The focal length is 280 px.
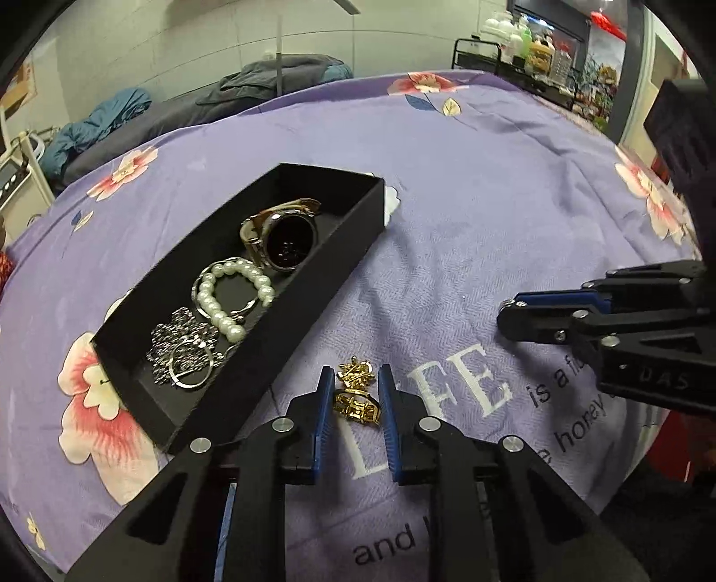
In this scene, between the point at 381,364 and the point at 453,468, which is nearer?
the point at 453,468

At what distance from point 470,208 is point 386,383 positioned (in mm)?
169

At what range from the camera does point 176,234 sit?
0.216 metres

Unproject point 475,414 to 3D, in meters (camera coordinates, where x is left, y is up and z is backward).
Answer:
(-0.058, -0.055, -0.118)

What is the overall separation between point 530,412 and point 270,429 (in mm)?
125

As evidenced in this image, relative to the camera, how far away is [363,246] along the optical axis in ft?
0.569

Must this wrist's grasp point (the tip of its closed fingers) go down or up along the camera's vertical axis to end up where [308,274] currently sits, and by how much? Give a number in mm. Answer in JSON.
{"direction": "up", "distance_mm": 48}

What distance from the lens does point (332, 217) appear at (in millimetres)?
211

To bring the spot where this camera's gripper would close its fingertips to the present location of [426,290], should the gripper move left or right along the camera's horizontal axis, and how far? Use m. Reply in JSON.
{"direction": "right", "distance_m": 0.041}

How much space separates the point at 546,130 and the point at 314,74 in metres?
0.671

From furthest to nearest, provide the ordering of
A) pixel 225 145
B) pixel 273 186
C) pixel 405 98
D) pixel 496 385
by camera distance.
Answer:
pixel 405 98
pixel 225 145
pixel 273 186
pixel 496 385

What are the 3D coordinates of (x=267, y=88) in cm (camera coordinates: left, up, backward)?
(24.8, 58.8, -55.7)

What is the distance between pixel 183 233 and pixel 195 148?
0.813 feet

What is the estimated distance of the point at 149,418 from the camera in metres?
0.095

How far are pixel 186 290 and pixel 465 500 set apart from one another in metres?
0.187

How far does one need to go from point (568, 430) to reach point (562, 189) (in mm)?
239

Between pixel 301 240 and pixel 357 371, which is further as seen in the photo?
pixel 301 240

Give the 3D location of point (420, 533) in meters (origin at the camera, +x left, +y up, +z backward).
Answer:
(-0.029, -0.105, -0.090)

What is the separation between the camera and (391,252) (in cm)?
18.0

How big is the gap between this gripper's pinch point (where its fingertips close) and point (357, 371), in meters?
0.006

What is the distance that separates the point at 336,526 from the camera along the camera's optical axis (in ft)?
0.305

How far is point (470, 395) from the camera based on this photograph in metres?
0.124

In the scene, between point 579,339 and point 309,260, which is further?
point 309,260

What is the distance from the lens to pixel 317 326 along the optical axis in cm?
15.4

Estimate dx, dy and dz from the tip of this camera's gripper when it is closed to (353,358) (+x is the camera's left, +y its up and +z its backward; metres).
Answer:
(0.002, 0.005, -0.011)

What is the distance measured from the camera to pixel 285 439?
0.073 m

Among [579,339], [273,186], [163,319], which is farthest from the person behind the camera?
[273,186]
